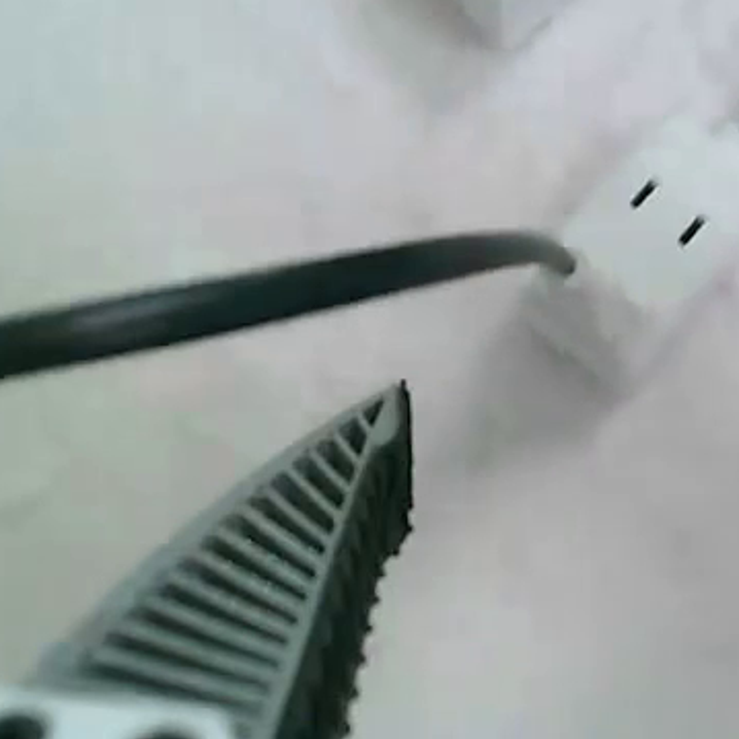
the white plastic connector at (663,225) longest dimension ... 5.8 cm
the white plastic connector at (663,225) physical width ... 2.9 cm
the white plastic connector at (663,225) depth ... 18.0 cm
